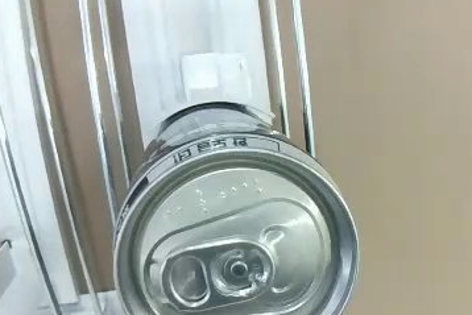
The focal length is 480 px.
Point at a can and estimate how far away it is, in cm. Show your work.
Position in the image: (235, 233)
Opposite edges: (126, 195), (348, 296)
Size in the image = √((348 - 126)² + (296 - 195)²) = 244 px
Physical size ≈ 5.5 cm
Depth = focal length × physical size / size in the image = 480 × 5.5 / 244 = 10.8 cm
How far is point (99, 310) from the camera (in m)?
0.260
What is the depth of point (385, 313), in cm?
28.3
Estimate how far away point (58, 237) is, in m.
0.243
